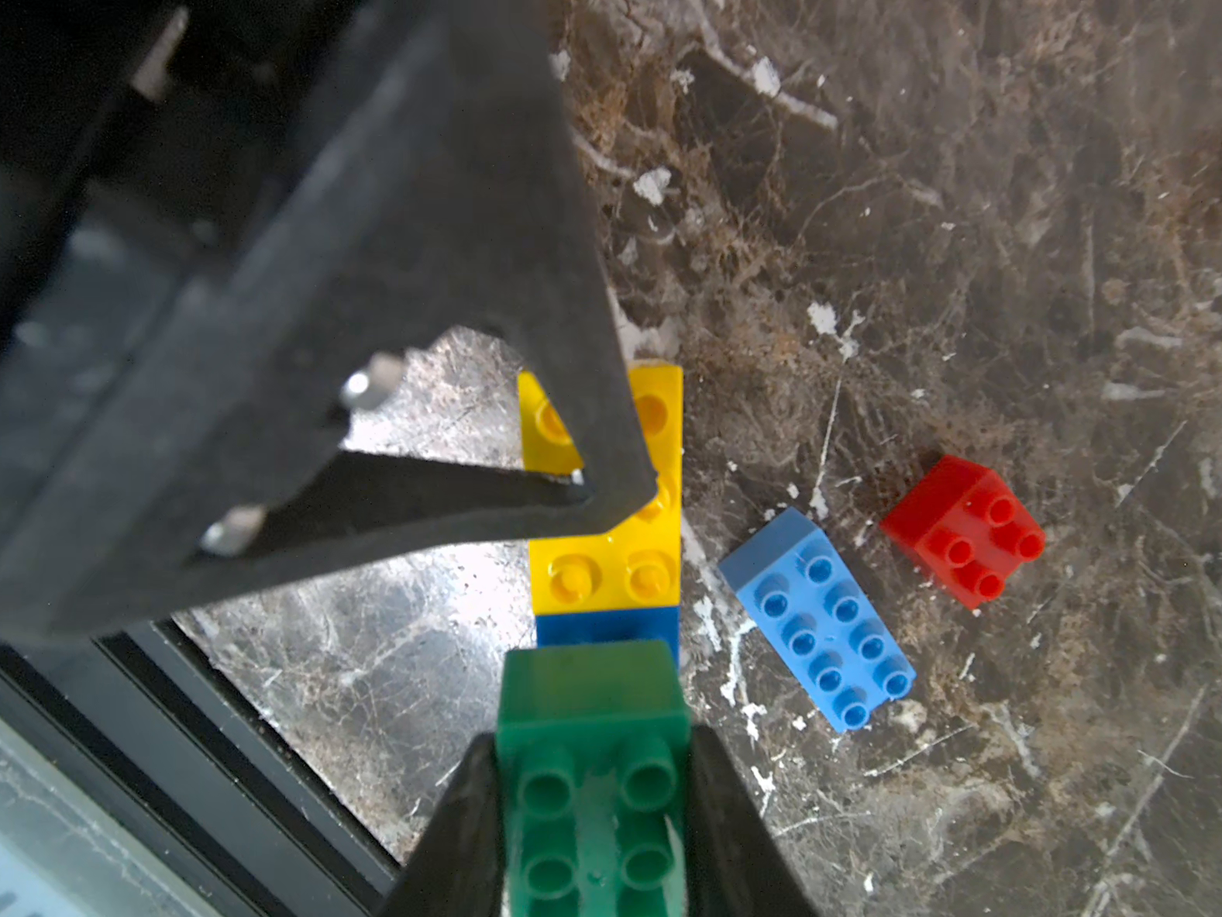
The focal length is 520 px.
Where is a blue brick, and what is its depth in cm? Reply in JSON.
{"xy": [790, 579], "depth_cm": 15.9}
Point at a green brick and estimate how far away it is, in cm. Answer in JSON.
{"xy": [593, 715], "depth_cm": 8.5}
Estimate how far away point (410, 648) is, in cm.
17.3
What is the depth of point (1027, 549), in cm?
16.0
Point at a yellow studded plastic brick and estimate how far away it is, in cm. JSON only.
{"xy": [614, 570], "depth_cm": 10.7}
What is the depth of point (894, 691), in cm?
16.8
